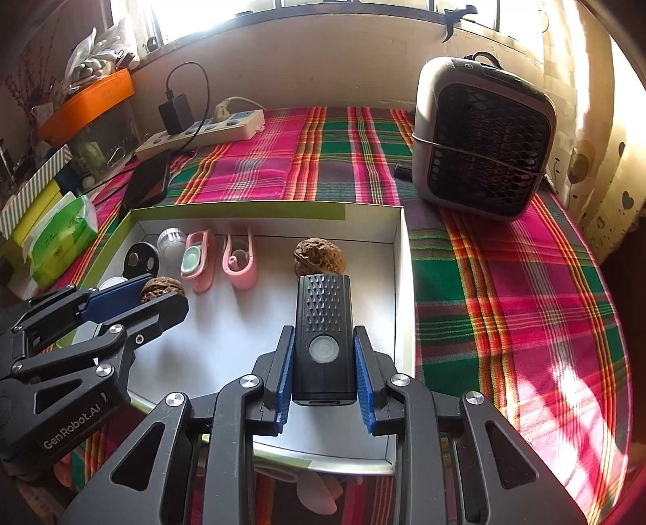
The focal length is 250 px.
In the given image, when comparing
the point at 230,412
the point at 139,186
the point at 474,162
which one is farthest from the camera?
the point at 139,186

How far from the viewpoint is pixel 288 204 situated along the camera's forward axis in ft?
0.527

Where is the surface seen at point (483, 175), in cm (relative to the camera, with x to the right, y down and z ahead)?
(12.5, -7.4, 15.2)

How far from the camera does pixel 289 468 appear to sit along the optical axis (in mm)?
91

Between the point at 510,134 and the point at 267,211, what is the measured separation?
18.7 centimetres

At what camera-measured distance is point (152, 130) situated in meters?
0.428

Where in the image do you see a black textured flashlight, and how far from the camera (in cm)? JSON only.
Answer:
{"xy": [323, 323], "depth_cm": 11.2}

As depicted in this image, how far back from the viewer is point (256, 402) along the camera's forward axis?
0.072 meters

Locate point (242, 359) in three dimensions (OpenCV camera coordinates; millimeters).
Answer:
(-46, 51, 134)

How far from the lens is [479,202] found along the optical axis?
0.558 feet

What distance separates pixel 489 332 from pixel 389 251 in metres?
0.090

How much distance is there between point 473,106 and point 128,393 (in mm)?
306

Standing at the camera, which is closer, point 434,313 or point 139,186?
point 434,313

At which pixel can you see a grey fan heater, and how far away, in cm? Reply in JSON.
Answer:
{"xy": [481, 141], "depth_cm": 13.4}

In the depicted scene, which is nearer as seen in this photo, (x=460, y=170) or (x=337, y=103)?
(x=460, y=170)

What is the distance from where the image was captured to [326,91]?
15.08 inches

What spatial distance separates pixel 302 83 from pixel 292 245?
0.390m

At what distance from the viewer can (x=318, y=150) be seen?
0.274m

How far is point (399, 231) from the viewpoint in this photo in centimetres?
14.9
